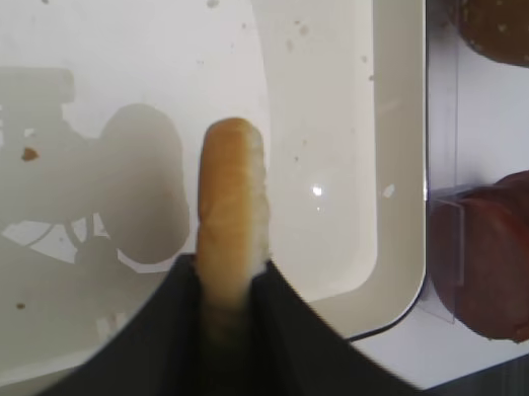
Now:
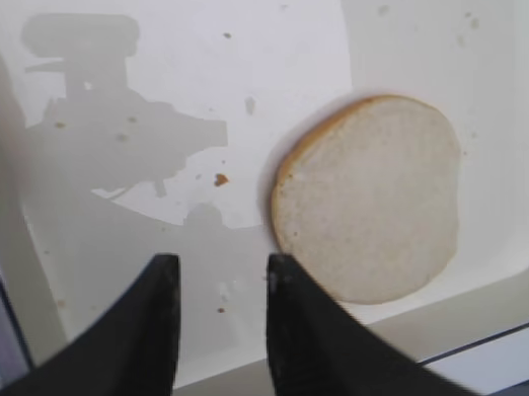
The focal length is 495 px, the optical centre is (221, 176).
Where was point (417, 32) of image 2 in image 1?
[244, 31]
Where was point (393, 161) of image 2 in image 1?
hidden
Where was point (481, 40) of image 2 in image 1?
[308, 48]
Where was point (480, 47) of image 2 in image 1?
[307, 54]
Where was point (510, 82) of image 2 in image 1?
[337, 93]
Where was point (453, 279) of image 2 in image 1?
hidden
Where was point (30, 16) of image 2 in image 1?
out of view
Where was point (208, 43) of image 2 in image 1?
[19, 5]
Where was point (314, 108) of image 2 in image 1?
[137, 92]
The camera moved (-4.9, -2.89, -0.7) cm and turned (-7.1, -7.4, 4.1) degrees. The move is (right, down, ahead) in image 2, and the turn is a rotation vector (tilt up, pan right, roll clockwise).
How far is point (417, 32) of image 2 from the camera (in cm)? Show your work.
Same point in image 1: (244, 31)
Lens distortion: small
Without the rotation = (244, 31) rotated by (7.1, 7.4, -4.1) degrees = (298, -45)
Disparity in x = 298 - 417 = -119 px
Pixels from centre = 298 - 221 = 77 px
Depth = (focal length * move right - pixels from centre * move ahead) / disparity = (495 * (-4.9) - 77 * (-0.7)) / (-119) = (-2425.5 - (-53.9)) / (-119) = -2371.6 / (-119) = 19.9 cm
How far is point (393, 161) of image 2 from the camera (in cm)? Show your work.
Same point in image 1: hidden, so can't triangulate
Depth: about 21.8 cm
